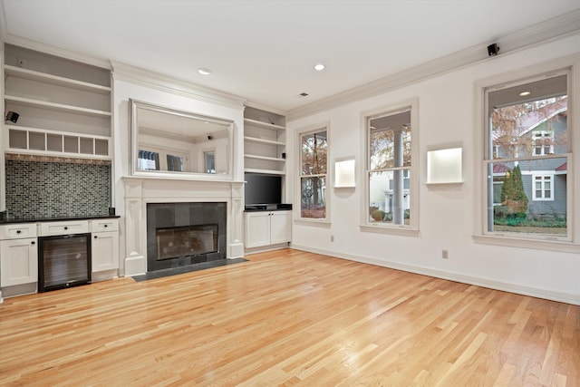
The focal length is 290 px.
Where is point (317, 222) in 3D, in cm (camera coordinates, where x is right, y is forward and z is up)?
(55, 580, -57)

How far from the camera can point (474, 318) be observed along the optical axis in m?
2.72

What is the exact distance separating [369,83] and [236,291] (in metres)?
3.80

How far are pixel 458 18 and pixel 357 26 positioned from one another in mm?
1033

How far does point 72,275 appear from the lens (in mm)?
3648

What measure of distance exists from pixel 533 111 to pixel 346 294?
9.99 feet

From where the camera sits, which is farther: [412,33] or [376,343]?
[412,33]

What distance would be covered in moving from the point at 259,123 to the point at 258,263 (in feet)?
9.18

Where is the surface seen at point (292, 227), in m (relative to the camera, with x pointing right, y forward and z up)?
(0.05, 6.34, -0.74)

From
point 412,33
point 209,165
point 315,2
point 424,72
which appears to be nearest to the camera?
point 315,2

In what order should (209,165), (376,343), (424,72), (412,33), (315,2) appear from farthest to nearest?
(209,165)
(424,72)
(412,33)
(315,2)
(376,343)

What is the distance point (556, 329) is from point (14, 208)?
19.1ft

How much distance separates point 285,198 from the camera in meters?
6.45

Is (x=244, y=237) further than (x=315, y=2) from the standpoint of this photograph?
Yes

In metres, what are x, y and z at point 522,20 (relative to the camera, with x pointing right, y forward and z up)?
(2.47, 3.12, 1.84)

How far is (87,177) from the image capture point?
4.14m

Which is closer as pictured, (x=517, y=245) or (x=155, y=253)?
(x=517, y=245)

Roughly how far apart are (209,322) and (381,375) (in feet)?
4.97

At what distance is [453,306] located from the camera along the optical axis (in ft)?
9.85

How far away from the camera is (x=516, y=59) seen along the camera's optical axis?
3453 mm

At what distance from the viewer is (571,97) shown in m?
3.13

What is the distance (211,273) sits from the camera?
170 inches

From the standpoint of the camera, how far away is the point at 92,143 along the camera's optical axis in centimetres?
412
